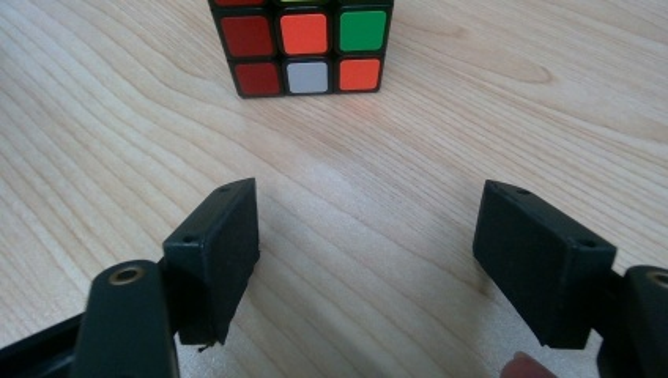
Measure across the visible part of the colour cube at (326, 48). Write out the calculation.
Real size: about 5.4 cm
Opposite edges: (224, 48), (385, 48)
Size in the image = 385 - 224 = 161 px
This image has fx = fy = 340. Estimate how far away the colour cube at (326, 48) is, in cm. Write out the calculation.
Distance = focal length * real size / size in the image = 340 * 5.4 / 161 = 11.4 cm
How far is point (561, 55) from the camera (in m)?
0.146
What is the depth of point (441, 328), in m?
0.093
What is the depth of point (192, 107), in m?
0.132
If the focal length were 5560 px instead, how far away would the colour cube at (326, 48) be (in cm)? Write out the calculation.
Distance = focal length * real size / size in the image = 5560 * 5.4 / 161 = 186.5 cm
